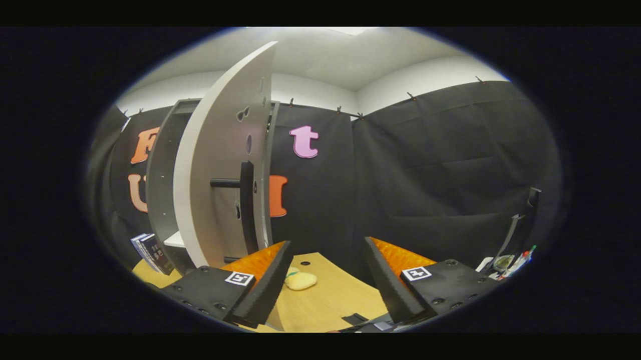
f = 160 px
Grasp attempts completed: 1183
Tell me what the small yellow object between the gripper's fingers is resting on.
It is resting on the light wooden table.
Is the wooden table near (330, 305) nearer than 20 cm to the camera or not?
no
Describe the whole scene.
A two-fingered gripper with orange inner pads reaches over a light wooden table, seen through a round wide-angle lens. A tall grey cabinet with an open door stands on the left, and a small yellow object lies on the table near the gripper. Dark curtains with colourful letters hang behind it all, under a white ceiling.
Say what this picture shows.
It shows a wide-angle view of a gripper above a wooden table, with an open grey cabinet and dark curtains decorated with letters.
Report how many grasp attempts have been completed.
1183 grasp attempts have been completed.
